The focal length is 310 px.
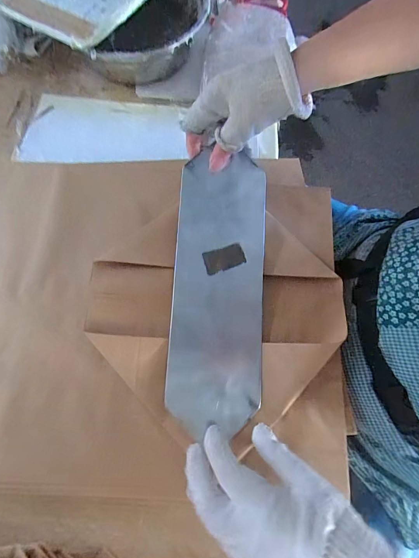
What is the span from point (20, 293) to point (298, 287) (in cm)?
31.3

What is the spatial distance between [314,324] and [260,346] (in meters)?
0.07

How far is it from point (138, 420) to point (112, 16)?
51.6cm

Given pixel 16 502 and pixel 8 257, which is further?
pixel 8 257

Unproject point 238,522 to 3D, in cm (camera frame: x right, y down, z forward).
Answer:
(2.3, 19.1, 23.6)

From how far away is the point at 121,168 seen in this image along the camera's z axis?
42.3 cm

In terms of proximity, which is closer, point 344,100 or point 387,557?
point 387,557

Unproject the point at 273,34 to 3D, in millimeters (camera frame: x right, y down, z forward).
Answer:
(93, -351, 450)

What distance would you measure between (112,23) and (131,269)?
0.35 meters

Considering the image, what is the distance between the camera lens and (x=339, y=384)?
32.6cm

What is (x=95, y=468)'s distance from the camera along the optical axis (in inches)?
11.78

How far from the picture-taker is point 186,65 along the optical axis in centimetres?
47.1

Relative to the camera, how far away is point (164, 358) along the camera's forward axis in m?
0.32

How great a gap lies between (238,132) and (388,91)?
215mm

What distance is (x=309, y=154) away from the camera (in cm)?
48.1

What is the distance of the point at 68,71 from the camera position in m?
0.50

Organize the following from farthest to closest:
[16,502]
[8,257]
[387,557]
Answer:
[8,257] → [16,502] → [387,557]

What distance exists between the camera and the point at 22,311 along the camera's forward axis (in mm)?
342

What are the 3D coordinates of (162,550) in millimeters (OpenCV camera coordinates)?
(-46, 266, 296)

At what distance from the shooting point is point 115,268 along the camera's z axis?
0.34 meters

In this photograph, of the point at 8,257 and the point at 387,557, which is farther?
the point at 8,257

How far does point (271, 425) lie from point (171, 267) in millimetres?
197

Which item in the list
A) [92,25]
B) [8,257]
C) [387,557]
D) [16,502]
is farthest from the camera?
[92,25]
